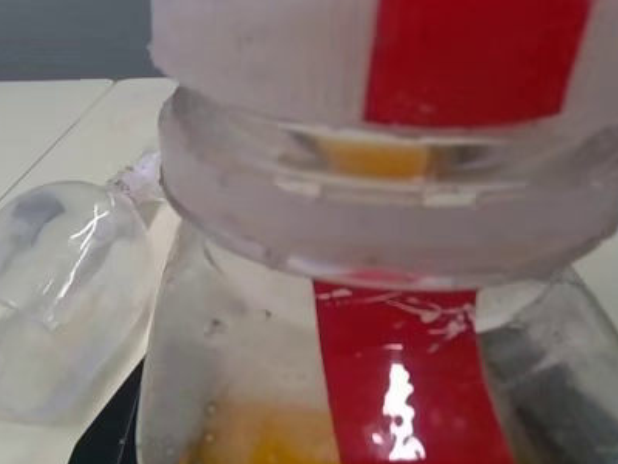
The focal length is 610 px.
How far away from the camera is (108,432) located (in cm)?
6.6

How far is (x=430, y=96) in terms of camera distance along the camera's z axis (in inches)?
2.69

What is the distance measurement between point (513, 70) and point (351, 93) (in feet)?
0.058

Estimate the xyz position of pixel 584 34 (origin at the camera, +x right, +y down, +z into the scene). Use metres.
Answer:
(0.030, -0.022, 0.070)

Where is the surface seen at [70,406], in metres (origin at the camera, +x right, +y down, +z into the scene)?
(-0.089, 0.065, 0.220)

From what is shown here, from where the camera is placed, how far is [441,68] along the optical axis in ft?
0.220

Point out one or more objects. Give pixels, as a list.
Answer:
- glass [45, 300]

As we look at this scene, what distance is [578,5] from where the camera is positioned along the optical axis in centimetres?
6.8

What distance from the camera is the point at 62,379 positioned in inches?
8.69

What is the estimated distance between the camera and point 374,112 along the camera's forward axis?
0.228ft

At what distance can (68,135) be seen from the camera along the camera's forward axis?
451 mm

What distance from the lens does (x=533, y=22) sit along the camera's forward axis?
0.067 meters
